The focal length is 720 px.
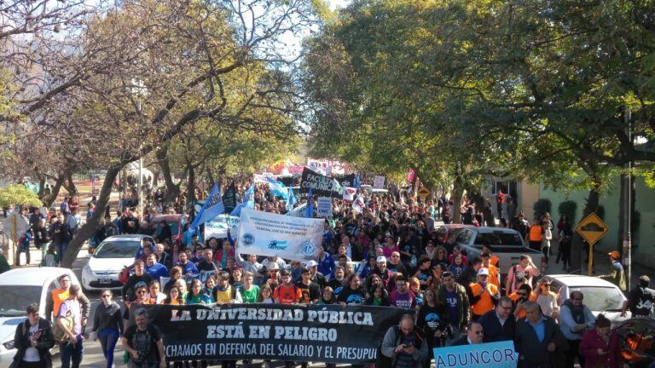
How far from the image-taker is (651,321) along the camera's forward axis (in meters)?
8.84

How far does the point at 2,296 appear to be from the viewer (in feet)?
37.9

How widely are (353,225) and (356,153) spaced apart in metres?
14.1

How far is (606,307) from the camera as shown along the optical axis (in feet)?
39.2

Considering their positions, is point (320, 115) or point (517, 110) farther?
point (320, 115)

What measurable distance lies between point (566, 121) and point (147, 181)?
141 feet

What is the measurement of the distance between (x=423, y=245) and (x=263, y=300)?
30.4ft

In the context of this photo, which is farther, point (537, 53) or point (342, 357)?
point (537, 53)

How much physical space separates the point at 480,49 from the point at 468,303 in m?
7.10

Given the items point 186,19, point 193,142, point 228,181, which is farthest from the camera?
point 228,181

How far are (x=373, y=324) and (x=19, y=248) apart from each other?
51.6 feet

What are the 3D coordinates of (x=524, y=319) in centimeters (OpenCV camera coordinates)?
(238, 163, 870)

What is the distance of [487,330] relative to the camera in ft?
28.5

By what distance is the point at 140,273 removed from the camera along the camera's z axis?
37.9 ft

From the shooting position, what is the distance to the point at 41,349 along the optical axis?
29.8 ft

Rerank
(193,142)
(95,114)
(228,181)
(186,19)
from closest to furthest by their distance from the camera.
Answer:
(95,114), (186,19), (193,142), (228,181)

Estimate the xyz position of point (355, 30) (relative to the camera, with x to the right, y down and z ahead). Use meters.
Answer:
(1.32, -7.31, 34.16)

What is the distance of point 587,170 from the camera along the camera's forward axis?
16.8m

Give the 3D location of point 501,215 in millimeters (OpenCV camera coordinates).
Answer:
(7710, 1421, 31969)

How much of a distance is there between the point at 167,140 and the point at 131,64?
597 centimetres

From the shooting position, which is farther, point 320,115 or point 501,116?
point 320,115

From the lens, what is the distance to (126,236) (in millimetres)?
19766

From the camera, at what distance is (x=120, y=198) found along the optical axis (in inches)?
1577
